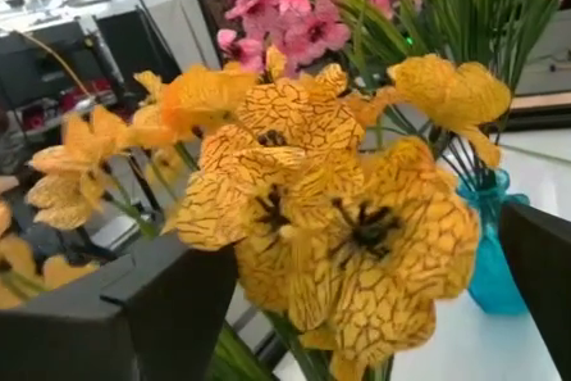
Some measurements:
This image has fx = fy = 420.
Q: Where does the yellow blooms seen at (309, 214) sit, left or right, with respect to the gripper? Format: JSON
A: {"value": "left"}
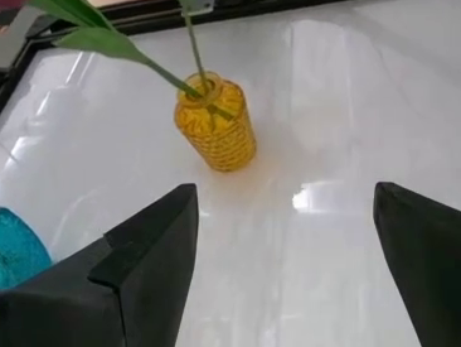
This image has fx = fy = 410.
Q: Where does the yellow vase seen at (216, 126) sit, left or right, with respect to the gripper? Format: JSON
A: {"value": "left"}
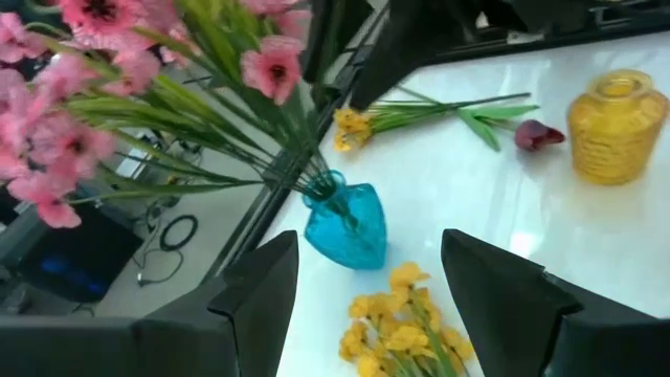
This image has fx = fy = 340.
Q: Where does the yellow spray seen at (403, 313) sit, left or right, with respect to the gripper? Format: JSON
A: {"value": "right"}
